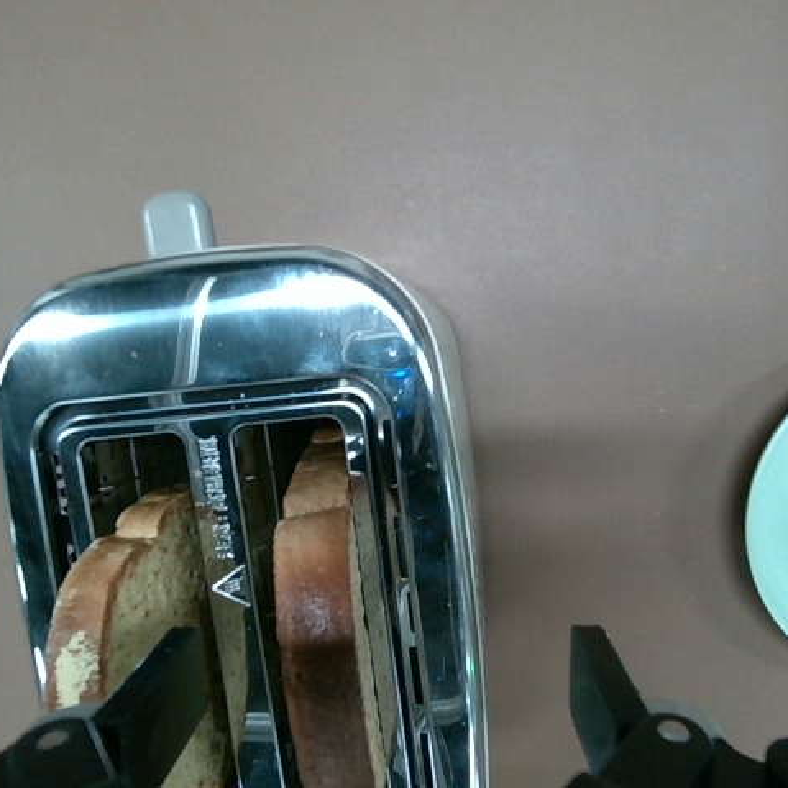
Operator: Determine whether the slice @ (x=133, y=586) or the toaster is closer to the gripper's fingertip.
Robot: the slice
